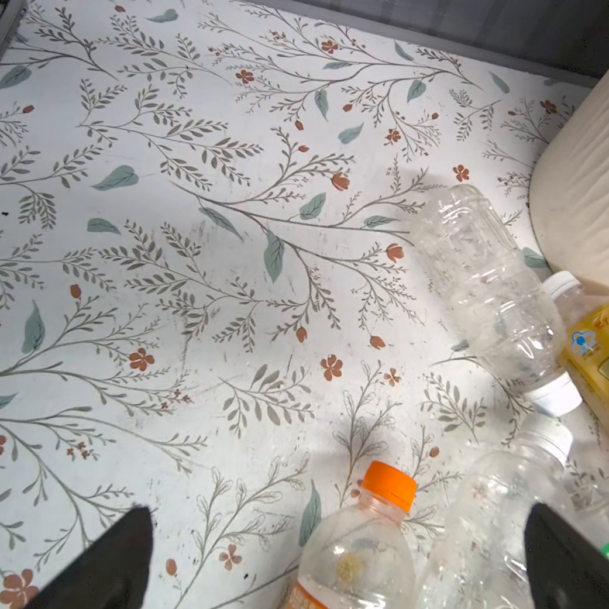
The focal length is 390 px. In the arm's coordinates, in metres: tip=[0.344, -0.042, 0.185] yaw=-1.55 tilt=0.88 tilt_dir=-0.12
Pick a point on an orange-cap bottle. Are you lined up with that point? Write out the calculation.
Orange-cap bottle: at (352, 564)
Spot straight below the gripper: (286, 501)
Offset right in the image ~ 0.032 m
Offset up in the image ~ -0.026 m
Image right, in the arm's axes = (cos(yaw), sin(yaw)) = (cos(-1.55), sin(-1.55)) = (0.021, -1.000)
Image up, in the arm's axes = (-sin(yaw), cos(yaw)) = (1.000, 0.021)
Move = offset right * image right + offset up * image up = 0.032 * (0.021, -1.000) + (-0.026) * (1.000, 0.021) = (-0.025, -0.033) m
New position = tip + move = (0.344, -0.042) + (-0.025, -0.033) = (0.319, -0.075) m
Distance to move = sqrt((-0.025)**2 + (-0.033)**2) = 0.041 m
Lined up (within 0.02 m)? 0.041 >= 0.02, so no
